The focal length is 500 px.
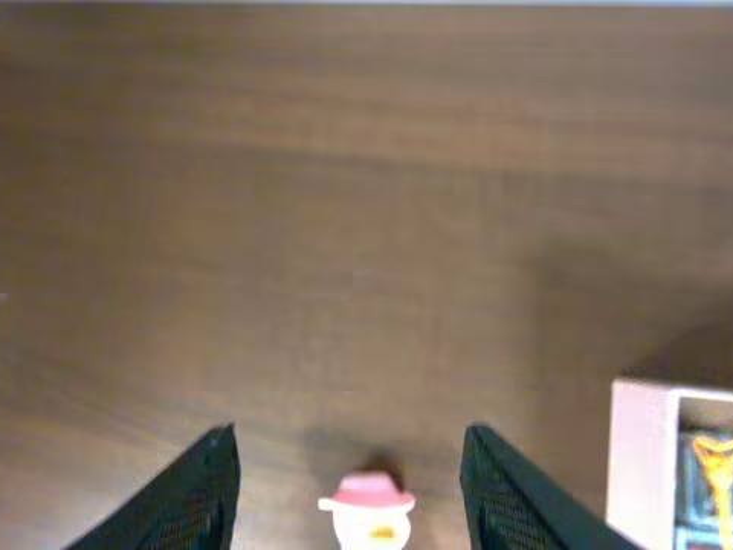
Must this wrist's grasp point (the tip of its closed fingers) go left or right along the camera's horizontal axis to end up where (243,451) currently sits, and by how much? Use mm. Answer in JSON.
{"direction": "left", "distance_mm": 97}

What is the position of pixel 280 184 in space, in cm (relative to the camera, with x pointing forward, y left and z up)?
(43.1, 7.6, 7.9)

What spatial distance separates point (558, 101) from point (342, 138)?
176 mm

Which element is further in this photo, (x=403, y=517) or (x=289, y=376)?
(x=289, y=376)

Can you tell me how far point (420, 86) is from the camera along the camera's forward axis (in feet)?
1.375

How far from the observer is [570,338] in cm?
36.6

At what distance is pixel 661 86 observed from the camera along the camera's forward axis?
0.380 metres

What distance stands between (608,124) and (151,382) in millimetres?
430

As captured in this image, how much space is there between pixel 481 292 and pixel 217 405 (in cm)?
23.5

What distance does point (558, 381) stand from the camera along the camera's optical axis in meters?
0.363

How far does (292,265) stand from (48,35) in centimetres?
38.0

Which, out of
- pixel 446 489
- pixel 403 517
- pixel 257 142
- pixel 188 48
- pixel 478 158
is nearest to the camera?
pixel 403 517

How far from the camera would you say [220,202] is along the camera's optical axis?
44.0 centimetres

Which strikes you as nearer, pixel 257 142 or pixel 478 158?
pixel 478 158

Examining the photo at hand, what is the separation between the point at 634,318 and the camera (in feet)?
1.178

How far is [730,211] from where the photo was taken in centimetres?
35.7

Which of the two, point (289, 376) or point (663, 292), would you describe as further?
point (289, 376)

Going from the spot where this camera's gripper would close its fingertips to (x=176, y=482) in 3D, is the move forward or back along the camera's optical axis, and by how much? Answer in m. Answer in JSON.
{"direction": "back", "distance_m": 0.026}

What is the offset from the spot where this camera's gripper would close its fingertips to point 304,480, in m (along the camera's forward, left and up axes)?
(0.293, 0.046, -0.128)

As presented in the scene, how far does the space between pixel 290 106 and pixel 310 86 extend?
0.025 m

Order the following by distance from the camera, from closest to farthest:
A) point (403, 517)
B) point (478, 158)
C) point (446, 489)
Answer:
point (403, 517) < point (446, 489) < point (478, 158)

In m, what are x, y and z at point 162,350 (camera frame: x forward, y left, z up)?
(0.429, 0.179, -0.066)

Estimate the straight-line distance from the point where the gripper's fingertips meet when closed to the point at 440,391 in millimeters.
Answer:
294

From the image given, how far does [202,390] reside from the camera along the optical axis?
0.416 metres

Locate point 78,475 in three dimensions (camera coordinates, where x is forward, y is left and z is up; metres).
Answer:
(0.427, 0.254, -0.177)

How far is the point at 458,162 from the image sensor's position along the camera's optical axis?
40.3cm

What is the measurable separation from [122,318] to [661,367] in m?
0.439
